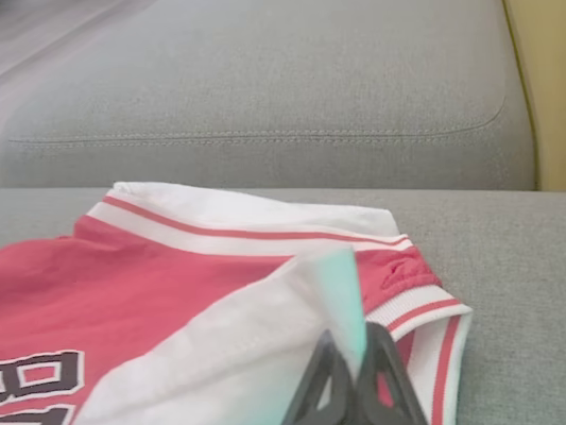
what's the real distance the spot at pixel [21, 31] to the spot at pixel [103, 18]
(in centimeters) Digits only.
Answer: 35.5
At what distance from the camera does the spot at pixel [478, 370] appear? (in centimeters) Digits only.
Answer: 18.2
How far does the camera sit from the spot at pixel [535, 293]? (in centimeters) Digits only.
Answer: 21.3
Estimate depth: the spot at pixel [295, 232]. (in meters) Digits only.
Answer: 0.248
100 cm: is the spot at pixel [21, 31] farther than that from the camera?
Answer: Yes
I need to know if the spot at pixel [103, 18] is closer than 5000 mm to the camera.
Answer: Yes
